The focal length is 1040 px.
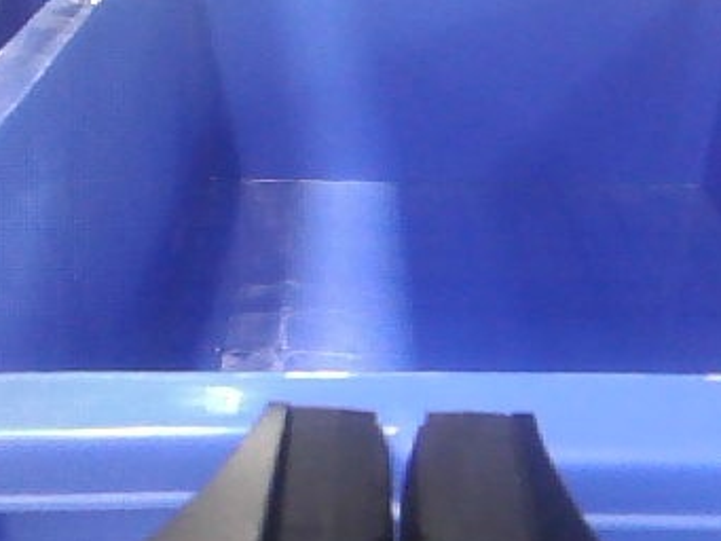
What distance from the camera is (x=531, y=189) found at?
635 mm

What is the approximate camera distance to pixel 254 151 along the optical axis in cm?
63.0

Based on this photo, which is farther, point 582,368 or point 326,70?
point 326,70

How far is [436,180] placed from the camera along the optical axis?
640 millimetres

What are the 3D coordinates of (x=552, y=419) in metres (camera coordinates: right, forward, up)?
(0.031, 0.172, -0.024)

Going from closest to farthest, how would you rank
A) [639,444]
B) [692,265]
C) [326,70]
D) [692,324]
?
1. [639,444]
2. [692,324]
3. [692,265]
4. [326,70]

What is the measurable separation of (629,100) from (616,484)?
485 mm

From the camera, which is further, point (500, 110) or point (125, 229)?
point (500, 110)

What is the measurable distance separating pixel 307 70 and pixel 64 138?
28.8 cm

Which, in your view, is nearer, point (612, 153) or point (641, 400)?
point (641, 400)

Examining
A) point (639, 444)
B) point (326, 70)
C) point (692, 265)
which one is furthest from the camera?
point (326, 70)

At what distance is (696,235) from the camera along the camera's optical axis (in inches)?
22.97

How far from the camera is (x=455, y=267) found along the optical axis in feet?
1.808

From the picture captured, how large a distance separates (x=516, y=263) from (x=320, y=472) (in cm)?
46.0

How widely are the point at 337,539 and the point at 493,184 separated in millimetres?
557

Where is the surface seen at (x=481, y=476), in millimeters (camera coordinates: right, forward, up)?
(11, 98, -19)

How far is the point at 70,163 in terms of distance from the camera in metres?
0.344

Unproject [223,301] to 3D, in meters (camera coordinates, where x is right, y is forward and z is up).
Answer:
(-0.067, 0.514, -0.015)

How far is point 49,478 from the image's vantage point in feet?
0.556

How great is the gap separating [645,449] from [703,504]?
13mm

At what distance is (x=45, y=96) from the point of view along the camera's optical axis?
12.59 inches

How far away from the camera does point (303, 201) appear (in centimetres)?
61.3

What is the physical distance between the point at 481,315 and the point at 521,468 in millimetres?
411
